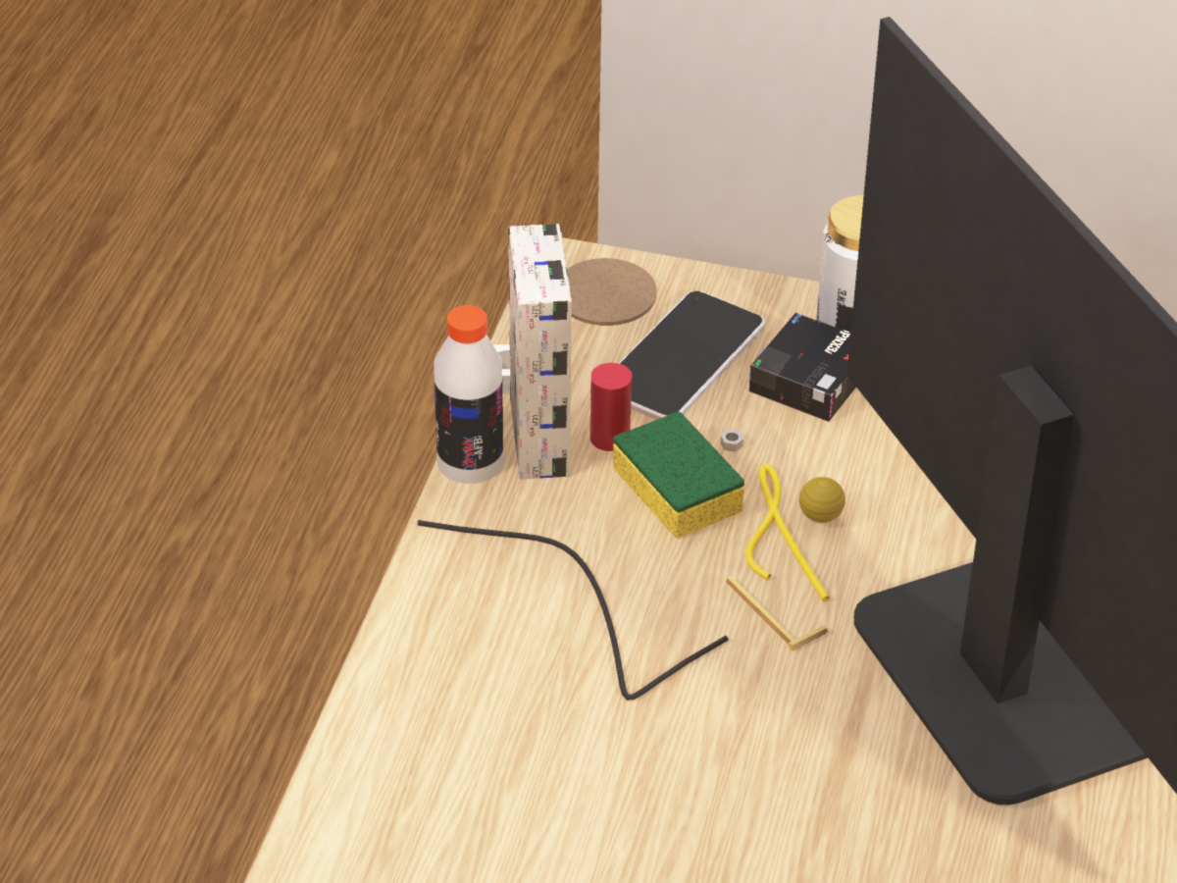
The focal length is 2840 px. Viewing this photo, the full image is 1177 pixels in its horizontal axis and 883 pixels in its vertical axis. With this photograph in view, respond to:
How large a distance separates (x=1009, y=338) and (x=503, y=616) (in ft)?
1.466

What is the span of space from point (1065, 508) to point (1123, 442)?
11.1cm

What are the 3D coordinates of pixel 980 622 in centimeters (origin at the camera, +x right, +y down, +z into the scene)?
(28.2, 13.0, 204.8)

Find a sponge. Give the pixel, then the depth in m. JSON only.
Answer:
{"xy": [678, 474], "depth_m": 2.202}

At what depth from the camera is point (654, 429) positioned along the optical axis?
2.241 meters

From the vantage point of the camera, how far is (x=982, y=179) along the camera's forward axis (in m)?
1.920

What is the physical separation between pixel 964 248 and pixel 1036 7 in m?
0.599

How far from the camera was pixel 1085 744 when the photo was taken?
2.030m

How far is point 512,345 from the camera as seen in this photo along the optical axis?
2237mm

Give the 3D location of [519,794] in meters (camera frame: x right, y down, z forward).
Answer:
(-0.049, 0.248, 2.002)

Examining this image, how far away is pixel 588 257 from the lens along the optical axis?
8.065ft

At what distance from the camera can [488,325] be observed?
12.552ft

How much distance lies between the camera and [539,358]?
2.164 metres

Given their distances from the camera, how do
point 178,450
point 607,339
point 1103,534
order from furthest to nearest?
1. point 178,450
2. point 607,339
3. point 1103,534

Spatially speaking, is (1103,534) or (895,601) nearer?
(1103,534)

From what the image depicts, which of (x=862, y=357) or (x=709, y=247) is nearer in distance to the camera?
(x=862, y=357)

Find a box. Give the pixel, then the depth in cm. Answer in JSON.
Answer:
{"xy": [539, 350], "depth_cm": 215.9}

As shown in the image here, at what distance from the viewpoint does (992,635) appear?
6.678 feet

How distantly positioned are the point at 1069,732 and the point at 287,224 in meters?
2.156
